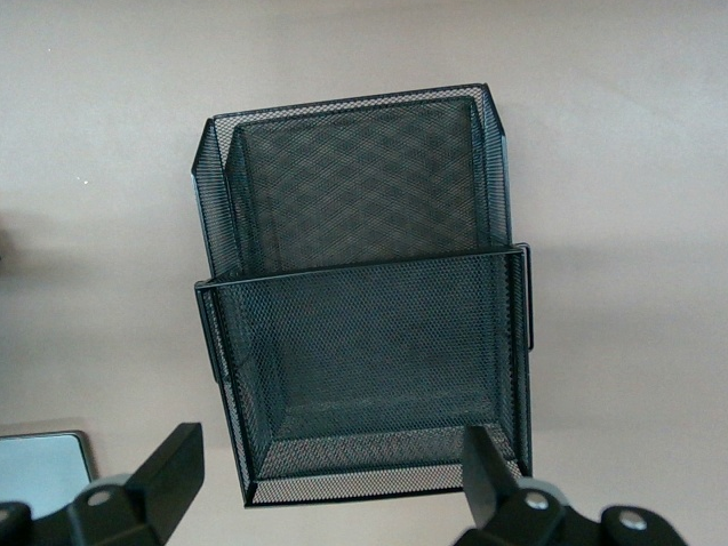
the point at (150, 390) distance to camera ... 52.4 centimeters.
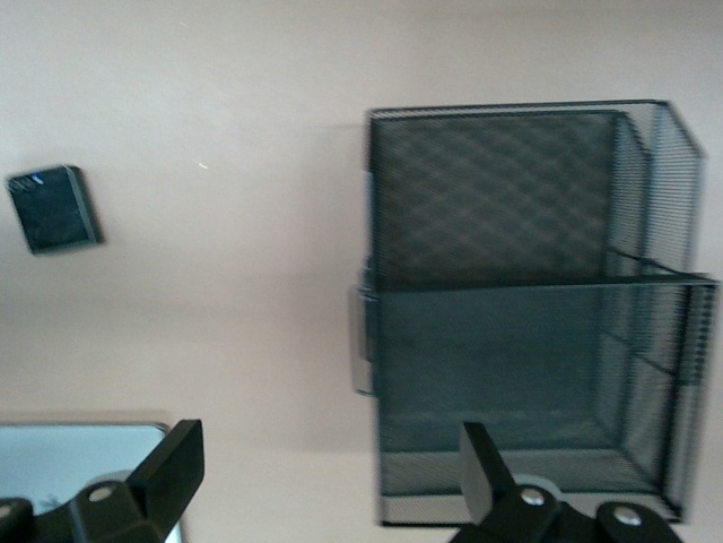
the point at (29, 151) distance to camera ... 44.9 centimeters.
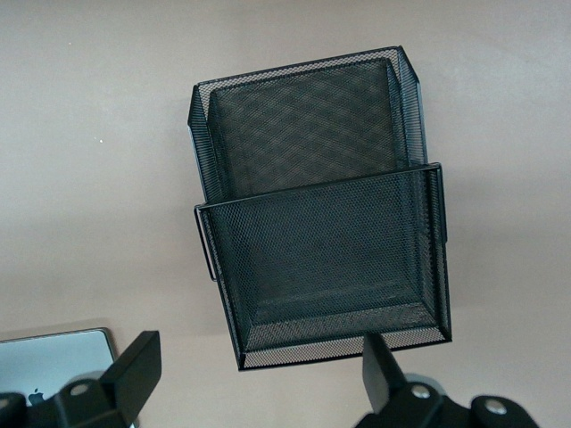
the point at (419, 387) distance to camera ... 10.5 centimeters.
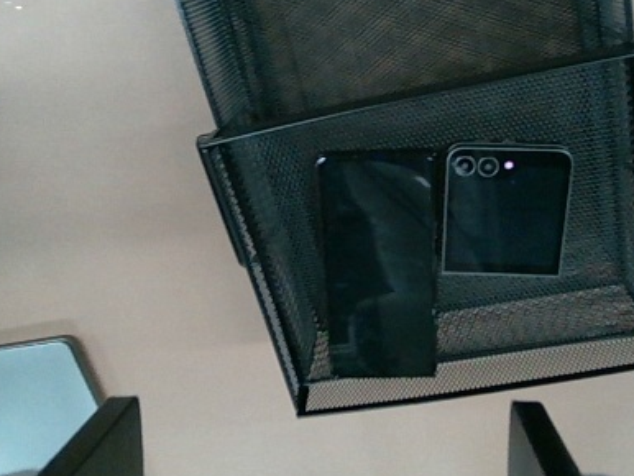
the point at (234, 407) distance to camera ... 64.6 centimeters.
